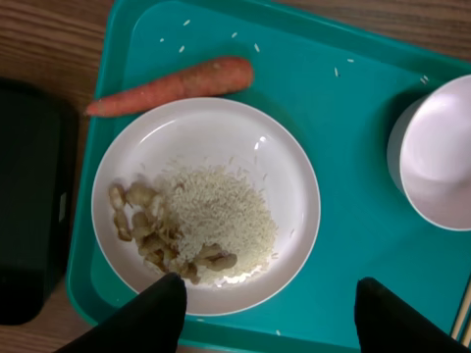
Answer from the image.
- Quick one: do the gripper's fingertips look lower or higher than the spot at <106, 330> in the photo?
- Higher.
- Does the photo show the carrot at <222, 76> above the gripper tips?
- Yes.
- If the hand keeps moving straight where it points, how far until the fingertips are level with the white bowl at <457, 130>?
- Around 206 millimetres.
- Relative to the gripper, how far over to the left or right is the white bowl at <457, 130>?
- 169 millimetres to the right.
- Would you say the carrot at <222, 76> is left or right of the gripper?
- Left.
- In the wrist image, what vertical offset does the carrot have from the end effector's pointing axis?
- 35 millimetres up.
